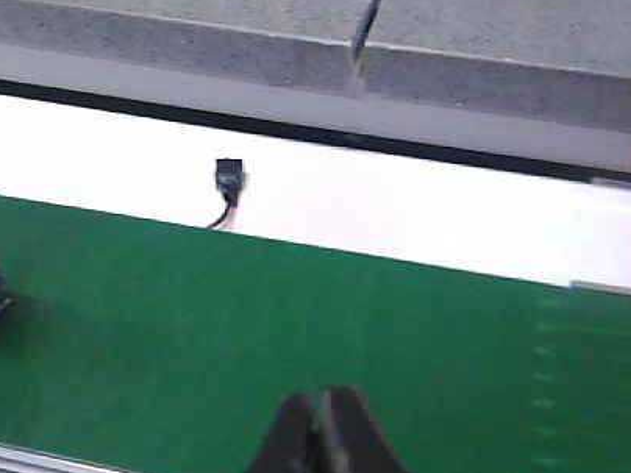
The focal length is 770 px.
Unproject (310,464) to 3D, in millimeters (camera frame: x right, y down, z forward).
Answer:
(-1, 27, 90)

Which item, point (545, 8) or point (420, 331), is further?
point (545, 8)

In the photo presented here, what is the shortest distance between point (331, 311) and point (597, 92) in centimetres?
24.5

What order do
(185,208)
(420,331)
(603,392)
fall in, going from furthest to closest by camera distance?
(185,208), (420,331), (603,392)

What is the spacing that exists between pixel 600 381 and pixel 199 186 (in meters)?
0.314

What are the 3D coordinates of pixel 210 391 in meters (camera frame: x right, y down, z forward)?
(-0.048, 0.071, 0.353)

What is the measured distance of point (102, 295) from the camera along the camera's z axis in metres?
0.394

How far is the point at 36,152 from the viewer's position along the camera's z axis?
0.589m

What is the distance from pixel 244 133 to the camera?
24.27 inches

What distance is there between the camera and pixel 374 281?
39.9cm

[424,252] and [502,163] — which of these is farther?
[502,163]

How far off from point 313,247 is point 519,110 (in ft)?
0.654

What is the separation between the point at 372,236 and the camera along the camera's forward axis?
521 millimetres

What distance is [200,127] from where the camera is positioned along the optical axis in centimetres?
60.9

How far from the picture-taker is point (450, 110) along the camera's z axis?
55.1 centimetres

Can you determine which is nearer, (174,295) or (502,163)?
(174,295)

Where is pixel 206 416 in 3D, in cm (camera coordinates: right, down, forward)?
(-4.9, 8.0, 34.4)

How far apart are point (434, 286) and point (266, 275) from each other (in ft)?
0.288

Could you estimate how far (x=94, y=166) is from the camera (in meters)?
0.576

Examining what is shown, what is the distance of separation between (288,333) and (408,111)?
24.5cm

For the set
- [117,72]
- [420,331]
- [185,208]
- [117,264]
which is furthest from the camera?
[117,72]

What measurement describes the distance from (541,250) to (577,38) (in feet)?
0.476

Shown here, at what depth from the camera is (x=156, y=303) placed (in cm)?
39.0
